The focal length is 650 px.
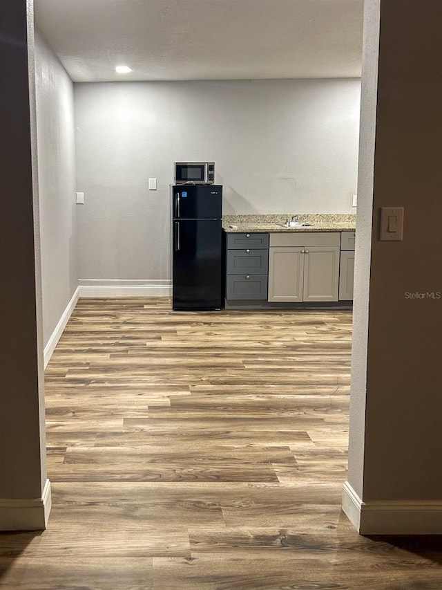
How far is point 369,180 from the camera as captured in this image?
229cm

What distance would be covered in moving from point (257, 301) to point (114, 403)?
10.8 feet

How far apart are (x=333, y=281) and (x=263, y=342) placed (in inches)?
68.4

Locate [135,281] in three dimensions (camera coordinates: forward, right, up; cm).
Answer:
(752, -99, 16)

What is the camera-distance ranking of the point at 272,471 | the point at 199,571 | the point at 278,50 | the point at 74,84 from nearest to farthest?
1. the point at 199,571
2. the point at 272,471
3. the point at 278,50
4. the point at 74,84

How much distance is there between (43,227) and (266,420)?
230 cm

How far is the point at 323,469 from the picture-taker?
9.74 feet

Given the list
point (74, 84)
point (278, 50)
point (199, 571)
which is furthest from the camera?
point (74, 84)

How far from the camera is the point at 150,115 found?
23.8ft

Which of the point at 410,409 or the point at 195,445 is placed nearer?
the point at 410,409

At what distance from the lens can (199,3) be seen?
4121 mm

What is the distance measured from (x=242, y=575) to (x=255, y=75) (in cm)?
572

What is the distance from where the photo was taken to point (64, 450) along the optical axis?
124 inches

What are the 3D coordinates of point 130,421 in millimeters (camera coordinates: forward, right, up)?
(3559, -490, -687)

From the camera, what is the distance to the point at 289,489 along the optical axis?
2764mm

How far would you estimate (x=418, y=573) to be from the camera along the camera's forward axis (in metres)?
2.18

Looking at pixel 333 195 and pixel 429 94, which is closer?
pixel 429 94

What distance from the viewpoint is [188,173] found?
6.75 meters

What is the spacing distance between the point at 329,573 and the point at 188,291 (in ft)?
15.5

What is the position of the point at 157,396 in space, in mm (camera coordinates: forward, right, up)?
(3980, -388, -617)

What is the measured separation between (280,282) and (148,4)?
3.33m

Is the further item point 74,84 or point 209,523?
point 74,84

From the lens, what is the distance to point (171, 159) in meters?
7.32
